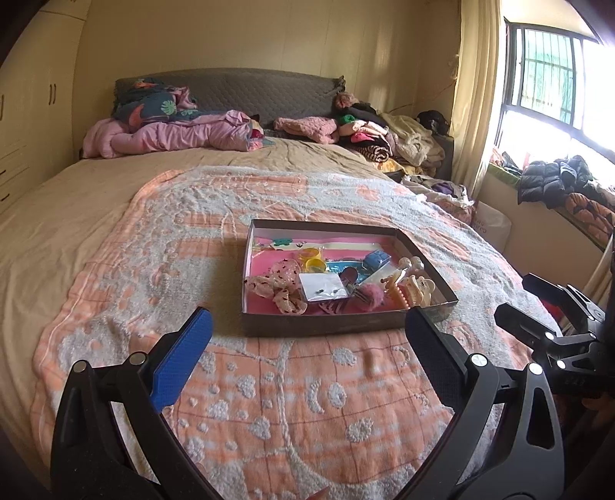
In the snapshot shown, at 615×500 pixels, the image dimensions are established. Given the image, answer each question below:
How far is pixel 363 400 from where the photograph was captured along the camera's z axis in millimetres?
203

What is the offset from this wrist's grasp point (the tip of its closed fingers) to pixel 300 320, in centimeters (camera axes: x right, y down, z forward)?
(-0.7, 4.7, 11.7)

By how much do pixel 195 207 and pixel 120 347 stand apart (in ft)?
1.25

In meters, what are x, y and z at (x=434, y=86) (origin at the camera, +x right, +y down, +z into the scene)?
(1.286, -1.592, 1.736)

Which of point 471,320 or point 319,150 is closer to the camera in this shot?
point 471,320

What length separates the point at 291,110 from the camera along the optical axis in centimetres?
184.0

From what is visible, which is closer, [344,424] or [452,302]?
[344,424]

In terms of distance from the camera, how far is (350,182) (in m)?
0.84

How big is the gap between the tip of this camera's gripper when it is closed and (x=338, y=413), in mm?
149

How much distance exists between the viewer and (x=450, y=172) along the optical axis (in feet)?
5.52

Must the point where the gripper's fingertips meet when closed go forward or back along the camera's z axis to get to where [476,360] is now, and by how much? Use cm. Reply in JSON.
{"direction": "back", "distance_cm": 7.1}

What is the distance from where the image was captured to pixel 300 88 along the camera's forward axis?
70.26 inches

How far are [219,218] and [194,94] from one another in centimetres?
181.6

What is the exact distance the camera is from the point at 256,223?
1.400ft

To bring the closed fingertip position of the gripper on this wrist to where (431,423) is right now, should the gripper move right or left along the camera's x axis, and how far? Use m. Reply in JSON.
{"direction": "right", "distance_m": 0.137}

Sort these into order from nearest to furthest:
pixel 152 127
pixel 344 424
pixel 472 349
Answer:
pixel 344 424
pixel 472 349
pixel 152 127

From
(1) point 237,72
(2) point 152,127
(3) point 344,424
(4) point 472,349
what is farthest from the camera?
(1) point 237,72

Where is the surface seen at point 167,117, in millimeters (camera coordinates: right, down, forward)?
(-813, -741, 1058)

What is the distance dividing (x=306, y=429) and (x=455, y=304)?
26.5 cm

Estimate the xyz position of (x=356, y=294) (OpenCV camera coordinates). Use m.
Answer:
(0.068, 0.067, 0.312)

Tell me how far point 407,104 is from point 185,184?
2622 mm

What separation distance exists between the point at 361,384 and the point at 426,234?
1.534ft

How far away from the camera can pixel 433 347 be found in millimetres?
79

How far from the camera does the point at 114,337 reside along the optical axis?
19.5 cm

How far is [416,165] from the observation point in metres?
1.65

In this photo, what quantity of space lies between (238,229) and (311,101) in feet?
6.15
